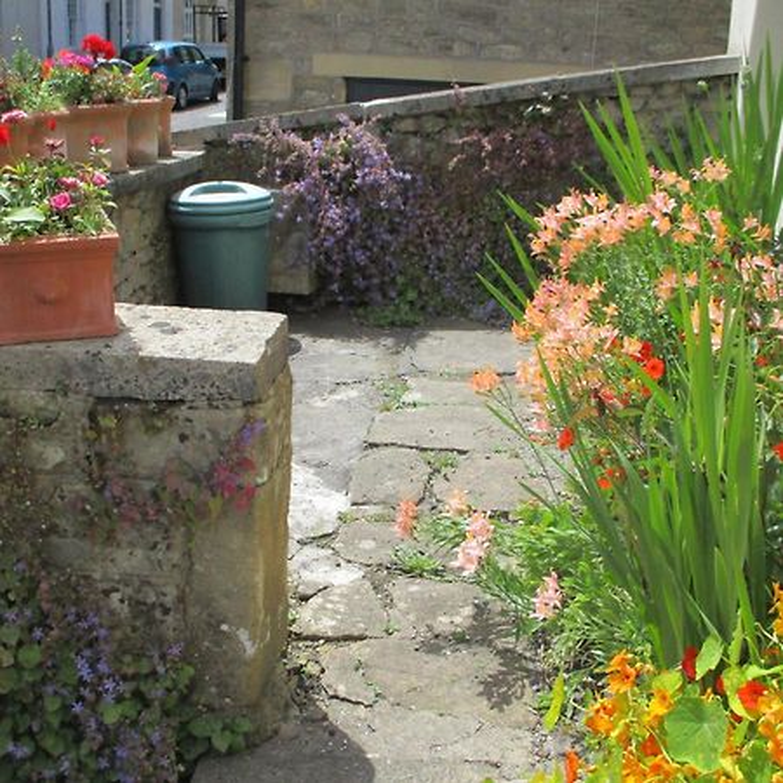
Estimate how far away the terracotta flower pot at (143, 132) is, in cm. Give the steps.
Opposite edges: (144, 99), (142, 165)
Real size ≈ 33.2 cm
Size in the image = √((144 − 142)² + (165 − 99)²) = 66 px
Focal length ≈ 1230 px
Distance = focal length × real size / size in the image = 1230 × 33.2 / 66 = 618.7 cm
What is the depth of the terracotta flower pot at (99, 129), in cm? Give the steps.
Opposite edges: (113, 104), (113, 172)
Real size ≈ 30.8 cm
Size in the image = 172 − 104 = 68 px
Distance = focal length × real size / size in the image = 1230 × 30.8 / 68 = 557.1 cm
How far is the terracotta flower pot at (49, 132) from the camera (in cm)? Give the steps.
Opposite edges: (40, 113), (40, 154)
Real size ≈ 13.8 cm
Size in the image = 154 − 113 = 41 px
Distance = focal length × real size / size in the image = 1230 × 13.8 / 41 = 414.0 cm
